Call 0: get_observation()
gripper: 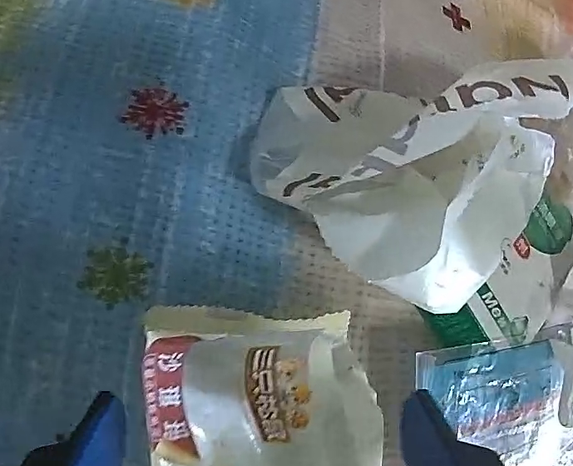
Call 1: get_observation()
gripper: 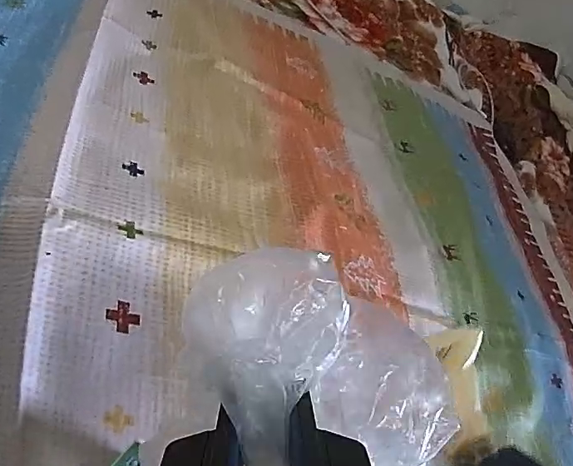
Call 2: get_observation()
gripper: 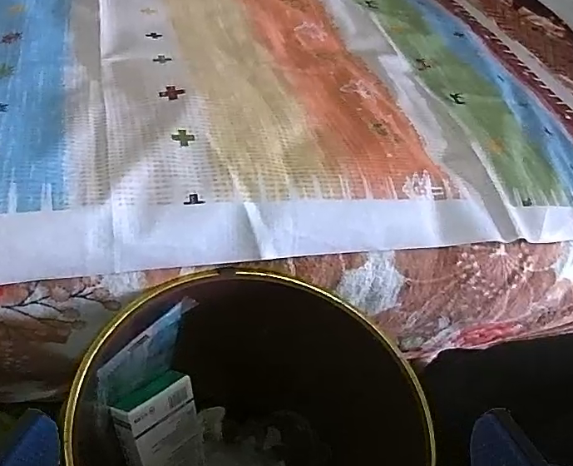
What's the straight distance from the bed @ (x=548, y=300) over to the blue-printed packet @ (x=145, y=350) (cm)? 42.8
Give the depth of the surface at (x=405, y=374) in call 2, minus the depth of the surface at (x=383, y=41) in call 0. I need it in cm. 12.4
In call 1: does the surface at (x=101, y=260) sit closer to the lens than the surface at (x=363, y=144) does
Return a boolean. true
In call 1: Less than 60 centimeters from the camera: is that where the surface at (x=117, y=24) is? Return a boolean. true
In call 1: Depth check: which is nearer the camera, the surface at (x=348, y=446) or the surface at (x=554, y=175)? surface at (x=348, y=446)
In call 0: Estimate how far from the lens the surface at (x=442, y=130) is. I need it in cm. 12.6
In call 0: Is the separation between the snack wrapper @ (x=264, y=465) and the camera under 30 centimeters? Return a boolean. true
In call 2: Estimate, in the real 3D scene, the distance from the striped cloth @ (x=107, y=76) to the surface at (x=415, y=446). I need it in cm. 38.0
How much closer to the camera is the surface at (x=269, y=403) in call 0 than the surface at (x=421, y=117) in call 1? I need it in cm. 59.7
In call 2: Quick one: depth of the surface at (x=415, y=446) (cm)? 33.3
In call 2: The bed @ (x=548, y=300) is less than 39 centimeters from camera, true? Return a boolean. false
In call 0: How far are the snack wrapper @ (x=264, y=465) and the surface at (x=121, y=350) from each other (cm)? 6.1
